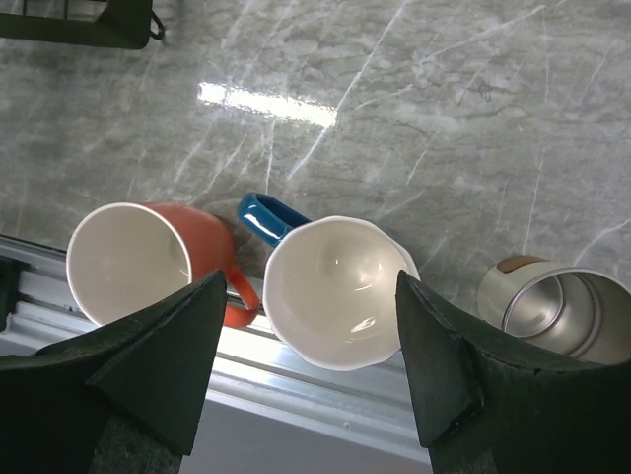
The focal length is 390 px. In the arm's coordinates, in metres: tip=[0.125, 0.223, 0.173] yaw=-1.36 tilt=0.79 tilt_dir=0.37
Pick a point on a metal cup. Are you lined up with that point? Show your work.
Metal cup: at (570, 311)
Going straight down, the gripper lands at: (351, 238)
Error right in the picture ≈ 0.163 m
Error up in the picture ≈ -0.051 m
Picture right, in the arm's axes = (cos(yaw), sin(yaw)) = (cos(-1.36), sin(-1.36)) = (0.209, -0.978)
Picture up, in the arm's axes = (-sin(yaw), cos(yaw)) = (0.978, 0.209)
Move = error right × picture right + error up × picture up = 0.163 × (0.209, -0.978) + (-0.051) × (0.978, 0.209) = (-0.016, -0.170) m
Target = tip + move = (0.125, 0.223) + (-0.016, -0.170) = (0.109, 0.053) m
Distance to move = √((-0.016)² + (-0.170)²) = 0.171 m
Lined up (within 0.02 m)? 0.171 ≥ 0.02, so no
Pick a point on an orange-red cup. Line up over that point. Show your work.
Orange-red cup: at (134, 254)
Going straight down, the gripper lands at: (351, 238)
Error right in the picture ≈ -0.152 m
Error up in the picture ≈ -0.008 m
Picture right, in the arm's axes = (cos(yaw), sin(yaw)) = (cos(-1.36), sin(-1.36)) = (0.209, -0.978)
Picture up, in the arm's axes = (-sin(yaw), cos(yaw)) = (0.978, 0.209)
Move = error right × picture right + error up × picture up = -0.152 × (0.209, -0.978) + (-0.008) × (0.978, 0.209) = (-0.040, 0.147) m
Target = tip + move = (0.125, 0.223) + (-0.040, 0.147) = (0.085, 0.370) m
Distance to move = √((-0.040)² + 0.147²) = 0.152 m
Lined up to begin with (within 0.02 m)? 0.152 ≥ 0.02, so no
